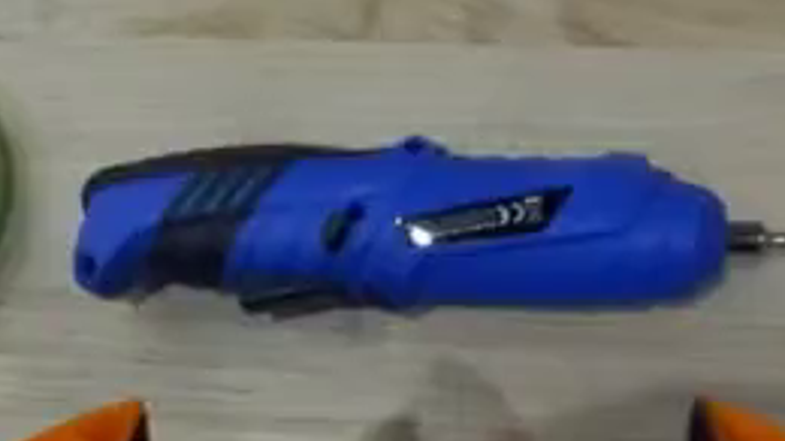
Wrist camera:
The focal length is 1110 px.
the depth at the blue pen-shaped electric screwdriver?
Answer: Approximately 33.9cm
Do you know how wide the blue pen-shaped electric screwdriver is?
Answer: Approximately 4.9cm
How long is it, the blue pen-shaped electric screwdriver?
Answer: Approximately 19.8cm
